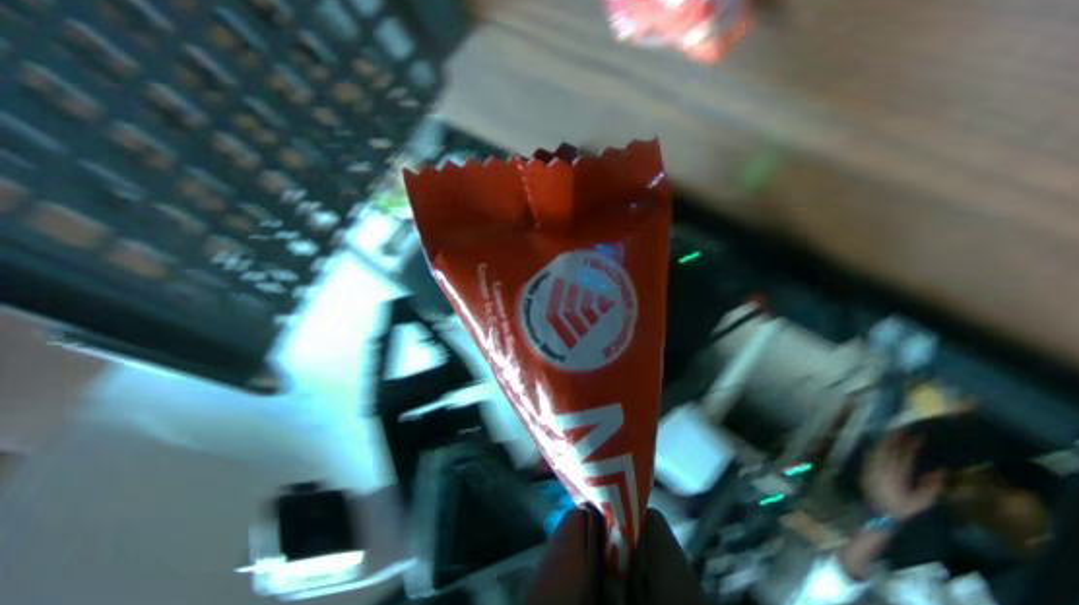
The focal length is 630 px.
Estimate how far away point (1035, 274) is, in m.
0.260
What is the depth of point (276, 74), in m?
0.321
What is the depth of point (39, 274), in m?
0.271
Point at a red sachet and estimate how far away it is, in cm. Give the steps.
Pixel: (546, 227)
Endpoints: (530, 159), (623, 578)
Size in pixels = sqrt((623 - 530)^2 + (578 - 159)^2) = 429 px
Actual size ≈ 5.2 cm
Distance = focal length * actual size / size in pixels = 630 * 5.2 / 429 = 7.6 cm
